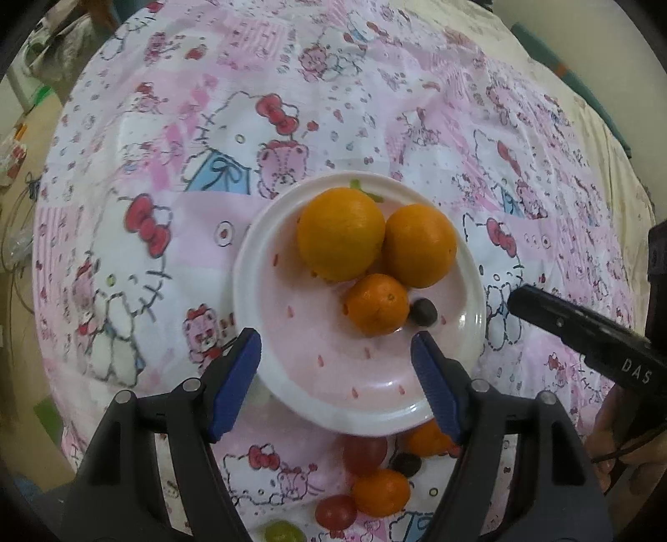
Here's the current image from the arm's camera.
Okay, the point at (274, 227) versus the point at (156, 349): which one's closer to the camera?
the point at (156, 349)

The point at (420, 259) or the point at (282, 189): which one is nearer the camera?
the point at (420, 259)

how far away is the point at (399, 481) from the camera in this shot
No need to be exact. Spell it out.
one hundred thirty-two millimetres

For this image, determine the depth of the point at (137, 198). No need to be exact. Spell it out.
one hundred thirty-nine millimetres

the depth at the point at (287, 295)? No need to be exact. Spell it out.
one hundred seventy-seven millimetres

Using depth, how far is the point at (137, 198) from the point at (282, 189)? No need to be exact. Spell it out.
one hundred sixteen millimetres

